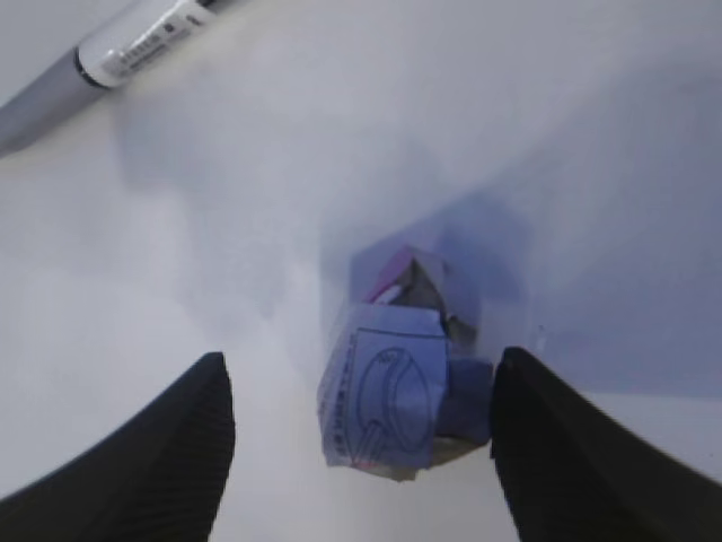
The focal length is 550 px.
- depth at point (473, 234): 12 centimeters.
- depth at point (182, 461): 9 centimeters.
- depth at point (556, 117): 11 centimeters.
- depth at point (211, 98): 13 centimeters.
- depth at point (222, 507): 18 centimeters.
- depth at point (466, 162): 12 centimeters.
